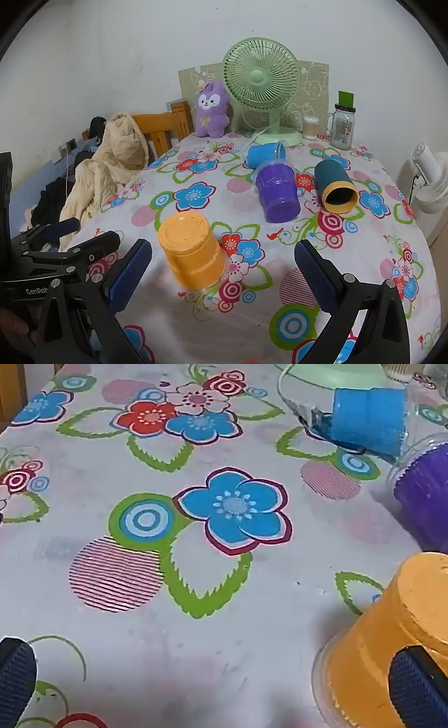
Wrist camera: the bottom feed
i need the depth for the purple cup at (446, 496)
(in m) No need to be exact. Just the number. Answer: 0.27
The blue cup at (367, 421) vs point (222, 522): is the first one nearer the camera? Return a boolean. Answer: false
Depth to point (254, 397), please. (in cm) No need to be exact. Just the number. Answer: 46
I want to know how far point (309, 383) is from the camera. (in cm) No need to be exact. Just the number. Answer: 52
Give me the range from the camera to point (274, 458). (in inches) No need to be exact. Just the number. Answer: 14
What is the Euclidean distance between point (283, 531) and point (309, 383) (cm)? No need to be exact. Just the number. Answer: 30
